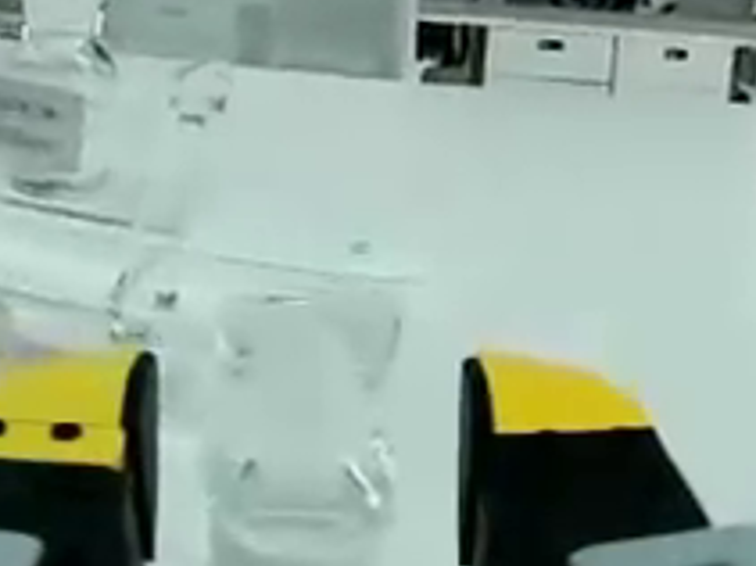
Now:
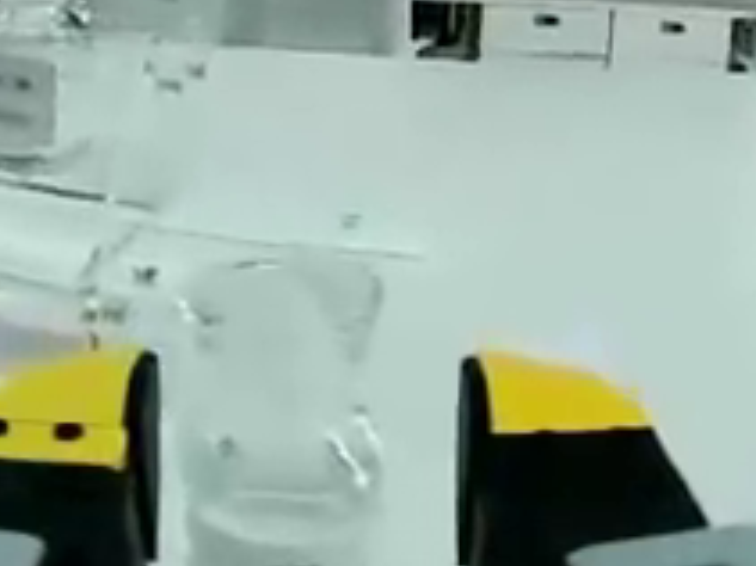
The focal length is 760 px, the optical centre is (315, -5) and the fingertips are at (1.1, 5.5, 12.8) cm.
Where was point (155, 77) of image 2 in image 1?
[179, 110]
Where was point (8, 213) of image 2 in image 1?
[33, 235]
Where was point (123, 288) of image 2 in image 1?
[145, 311]
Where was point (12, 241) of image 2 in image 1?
[36, 263]
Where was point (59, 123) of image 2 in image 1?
[85, 151]
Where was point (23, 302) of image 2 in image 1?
[49, 323]
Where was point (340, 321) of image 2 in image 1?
[362, 355]
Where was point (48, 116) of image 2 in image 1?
[74, 144]
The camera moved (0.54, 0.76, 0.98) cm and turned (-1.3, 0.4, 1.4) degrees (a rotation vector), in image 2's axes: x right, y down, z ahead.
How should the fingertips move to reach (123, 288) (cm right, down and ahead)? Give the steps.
Match in image 1: (145, 311)
Lens distortion: noticeable, but triangulation still works here
With the camera's turn undone = (145, 311) rotated by (1.3, -0.4, -1.4) degrees = (149, 296)
Parallax in x = 149 - 123 = 26 px
Pixels from centre = 149 - 315 = -166 px
Depth = (focal length * move right - pixels from centre * move ahead) / parallax = (760 * 0.54 - (-166) * 0.98) / 26 = (410.4 - (-162.68)) / 26 = 573.08 / 26 = 22.0 cm
Right of the camera ≈ -6.0 cm
Down from the camera ≈ 9.2 cm
From the fingertips = (right, down, depth) - fingertips = (-6.0, 9.2, 22.0) - (1.1, 5.5, 12.8) = (-7.1, 3.7, 9.2) cm
Between the fingers? no
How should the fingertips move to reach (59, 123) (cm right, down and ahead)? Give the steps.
Match in image 1: (85, 151)
Lens distortion: small
With the camera's turn undone = (85, 151) rotated by (1.3, -0.4, -1.4) degrees = (84, 139)
Parallax in x = 84 - 59 = 25 px
Pixels from centre = 84 - 315 = -231 px
Depth = (focal length * move right - pixels from centre * move ahead) / parallax = (760 * 0.54 - (-231) * 0.98) / 25 = (410.4 - (-226.38)) / 25 = 636.78 / 25 = 25.5 cm
Right of the camera ≈ -9.0 cm
Down from the camera ≈ 4.5 cm
From the fingertips = (right, down, depth) - fingertips = (-9.0, 4.5, 25.5) - (1.1, 5.5, 12.8) = (-10.1, -1.0, 12.7) cm
Between the fingers? no
